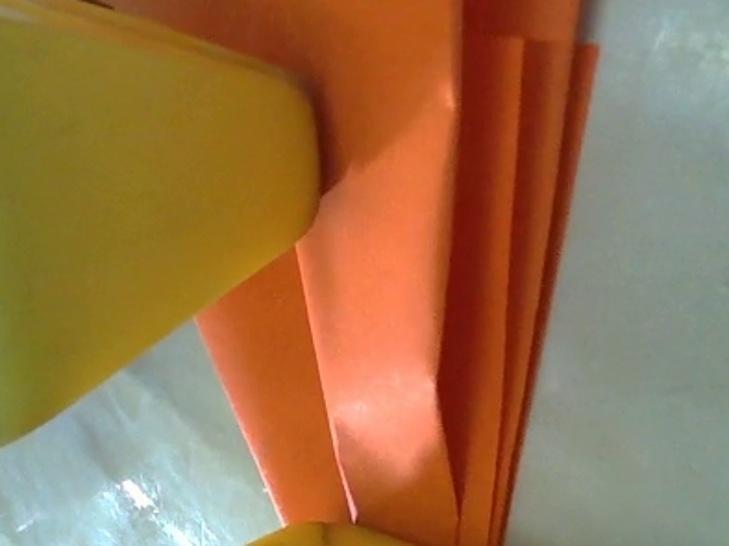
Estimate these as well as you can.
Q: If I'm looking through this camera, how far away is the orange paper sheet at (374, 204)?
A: 7.4 cm
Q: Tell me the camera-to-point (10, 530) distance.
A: 19.8 cm
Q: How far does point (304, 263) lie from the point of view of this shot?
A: 8.4 cm
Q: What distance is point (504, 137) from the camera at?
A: 6.7 cm
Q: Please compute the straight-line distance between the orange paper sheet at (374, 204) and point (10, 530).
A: 17.9 cm
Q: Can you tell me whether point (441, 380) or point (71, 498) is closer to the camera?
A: point (441, 380)
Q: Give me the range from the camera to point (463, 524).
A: 7.8 cm
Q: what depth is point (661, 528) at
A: 6.5 cm
